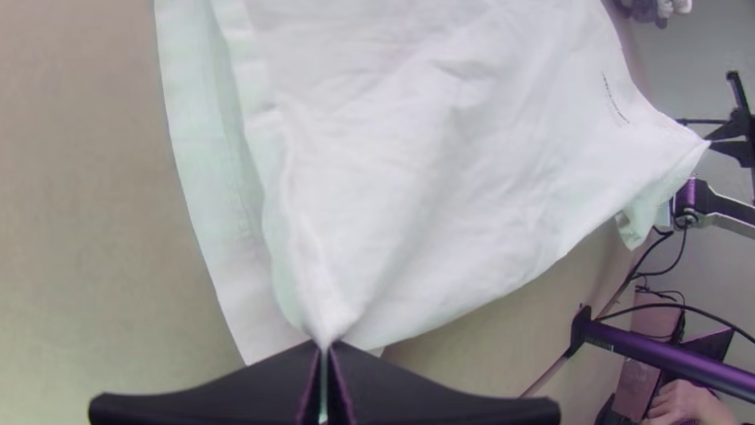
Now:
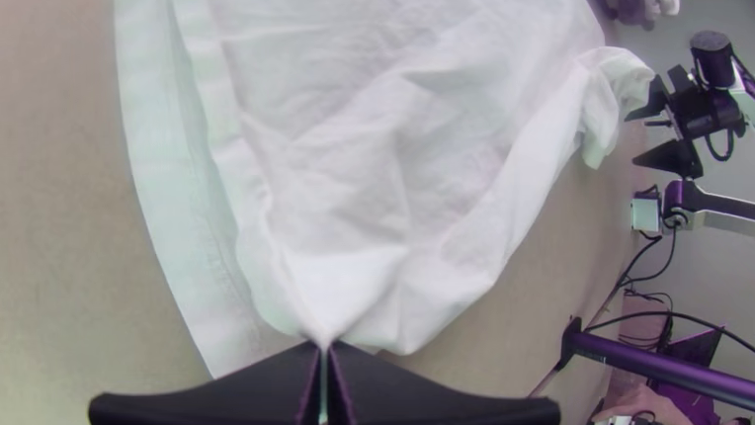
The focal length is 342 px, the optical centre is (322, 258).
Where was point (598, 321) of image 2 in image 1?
[609, 312]
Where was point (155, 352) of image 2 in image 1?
[188, 315]
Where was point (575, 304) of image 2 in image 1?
[585, 293]
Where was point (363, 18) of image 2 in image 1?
[382, 15]
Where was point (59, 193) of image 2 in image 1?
[104, 168]
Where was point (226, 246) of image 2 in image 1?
[258, 218]
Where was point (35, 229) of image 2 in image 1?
[78, 201]
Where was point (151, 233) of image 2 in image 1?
[190, 205]
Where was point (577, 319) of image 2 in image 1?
[587, 308]
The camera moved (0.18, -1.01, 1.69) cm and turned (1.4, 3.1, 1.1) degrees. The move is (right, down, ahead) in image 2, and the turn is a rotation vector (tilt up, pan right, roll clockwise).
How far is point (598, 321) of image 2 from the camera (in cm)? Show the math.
Same point in image 1: (609, 312)
Lens distortion: too large to triangulate
Depth ≈ 36.6 cm
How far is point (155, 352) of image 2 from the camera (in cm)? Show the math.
Same point in image 1: (188, 315)
Lens distortion: too large to triangulate
Depth ≈ 14.7 cm
